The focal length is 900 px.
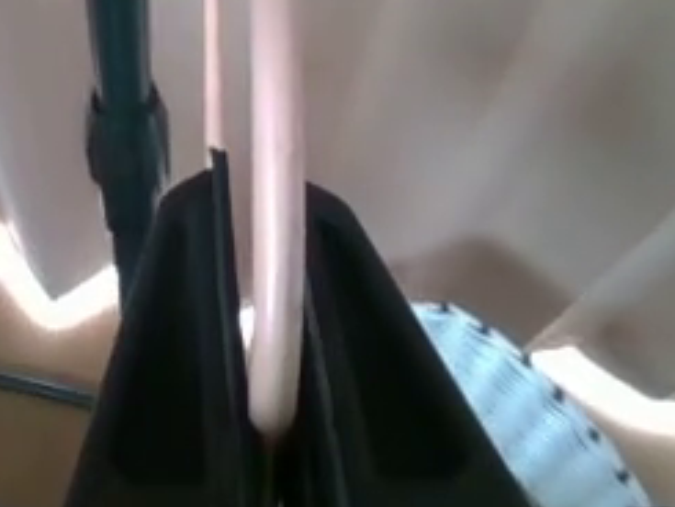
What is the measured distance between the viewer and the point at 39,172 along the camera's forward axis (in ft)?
2.73

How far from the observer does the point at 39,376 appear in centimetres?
100.6

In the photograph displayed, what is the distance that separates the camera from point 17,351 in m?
1.01

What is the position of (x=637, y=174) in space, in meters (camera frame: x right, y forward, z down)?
(0.265, 0.862, -0.071)

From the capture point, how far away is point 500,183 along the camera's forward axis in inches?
33.99

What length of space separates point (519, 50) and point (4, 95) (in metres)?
0.40

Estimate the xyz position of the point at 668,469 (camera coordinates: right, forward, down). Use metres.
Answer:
(0.395, 1.173, 0.264)

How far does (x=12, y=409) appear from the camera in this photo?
3.250 feet

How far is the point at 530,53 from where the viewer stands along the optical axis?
26.65 inches

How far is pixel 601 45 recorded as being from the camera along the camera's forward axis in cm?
67.0

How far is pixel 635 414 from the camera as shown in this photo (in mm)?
1188

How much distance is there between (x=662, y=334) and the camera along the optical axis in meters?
1.15

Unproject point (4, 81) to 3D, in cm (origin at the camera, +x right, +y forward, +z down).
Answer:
(-26.8, 68.7, -13.9)
